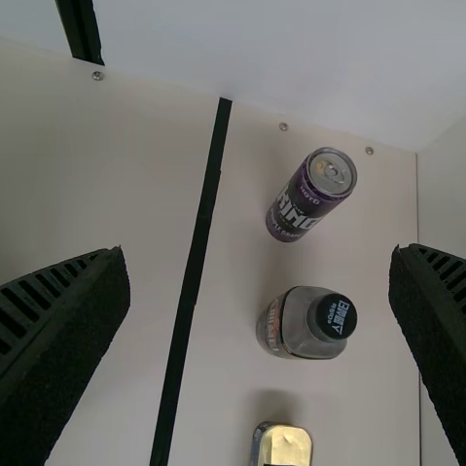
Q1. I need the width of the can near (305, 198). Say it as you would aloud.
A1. five centimetres

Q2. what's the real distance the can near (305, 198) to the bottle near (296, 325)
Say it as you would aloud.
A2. thirteen centimetres

